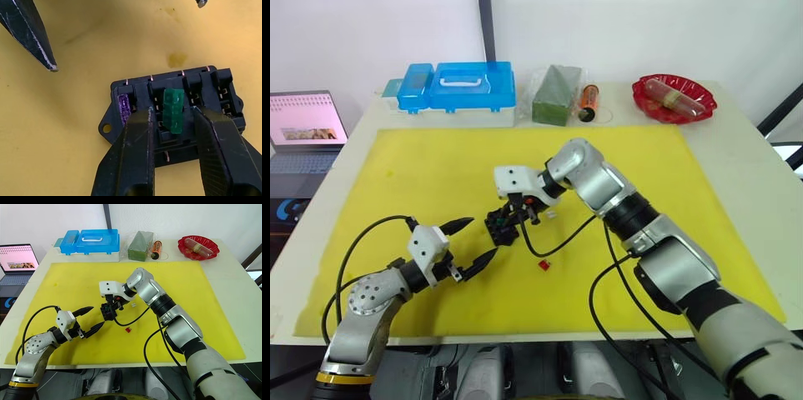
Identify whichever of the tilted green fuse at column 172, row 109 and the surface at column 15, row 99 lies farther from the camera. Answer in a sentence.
The farther one is the surface at column 15, row 99.

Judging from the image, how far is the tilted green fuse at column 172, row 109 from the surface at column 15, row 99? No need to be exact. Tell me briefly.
Roughly 89 mm in a straight line.

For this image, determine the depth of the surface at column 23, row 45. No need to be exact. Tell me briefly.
Estimated at 102 mm.

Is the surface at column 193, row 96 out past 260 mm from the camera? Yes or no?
no

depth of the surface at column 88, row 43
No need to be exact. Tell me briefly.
Somewhere near 148 mm.

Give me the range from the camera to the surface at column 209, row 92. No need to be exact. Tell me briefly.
Approximately 117 mm.

